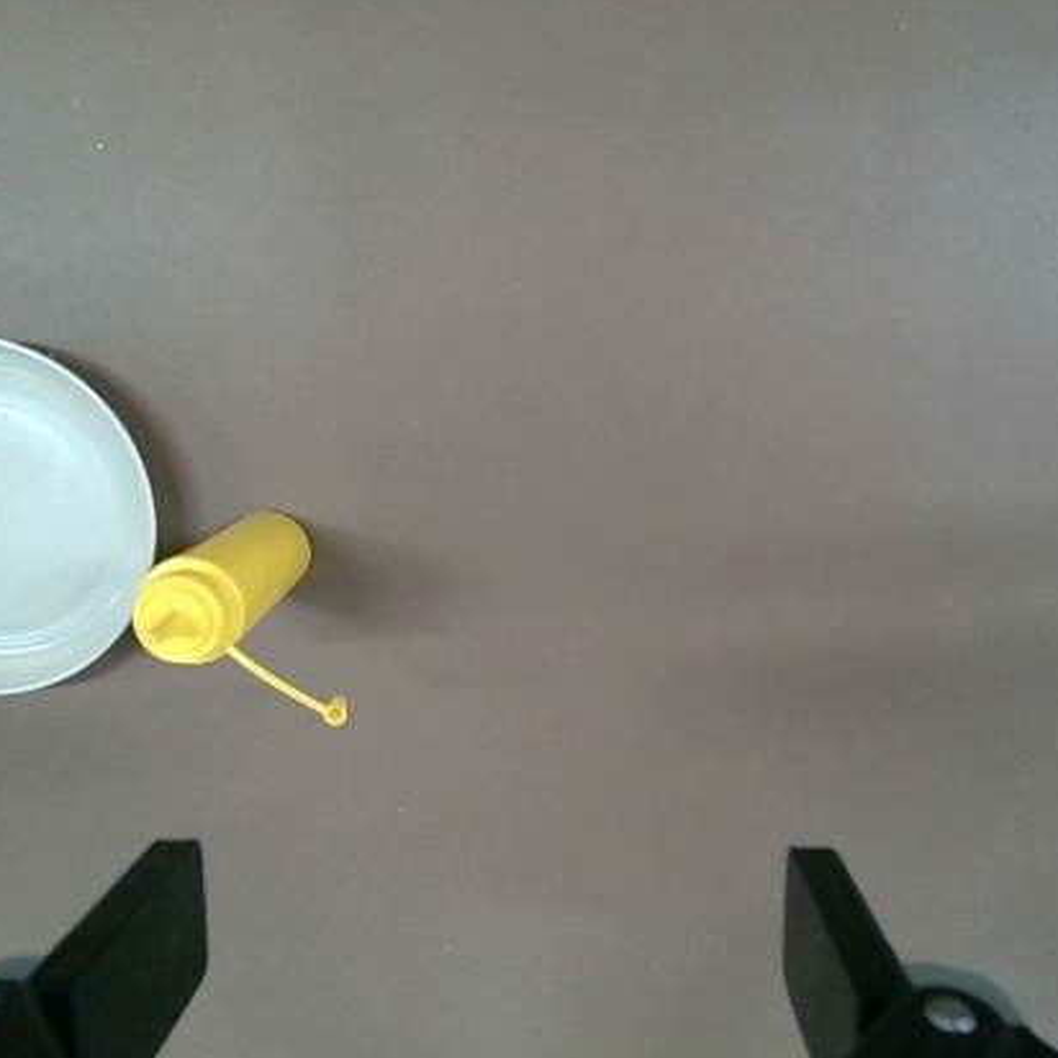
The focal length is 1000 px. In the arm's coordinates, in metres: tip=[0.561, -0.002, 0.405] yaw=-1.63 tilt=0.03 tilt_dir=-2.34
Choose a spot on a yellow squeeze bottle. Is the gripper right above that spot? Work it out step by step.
Yellow squeeze bottle: pixel (206, 594)
Going straight down, the gripper lands at: (525, 515)
Gap right in the picture ≈ -0.133 m
Gap up in the picture ≈ -0.011 m
Picture right, in the arm's axes = (cos(yaw), sin(yaw)) = (cos(-1.63), sin(-1.63)) = (-0.059, -0.998)
Picture up, in the arm's axes = (-sin(yaw), cos(yaw)) = (0.998, -0.059)
Move = gap right × picture right + gap up × picture up = -0.133 × (-0.059, -0.998) + (-0.011) × (0.998, -0.059) = (-0.003, 0.133) m
Goal = tip + move = (0.561, -0.002) + (-0.003, 0.133) = (0.558, 0.131) m
Distance to move = √((-0.003)² + 0.133²) = 0.133 m
Lined up (within 0.02 m)? 0.133 ≥ 0.02, so no
